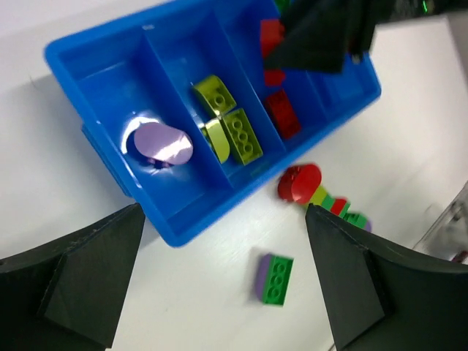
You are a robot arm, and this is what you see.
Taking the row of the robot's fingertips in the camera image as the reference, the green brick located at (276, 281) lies below it.
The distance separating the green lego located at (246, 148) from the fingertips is 23 cm.
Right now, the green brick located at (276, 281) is 26 cm from the gripper tips.
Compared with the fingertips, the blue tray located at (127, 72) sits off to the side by 11 cm left.
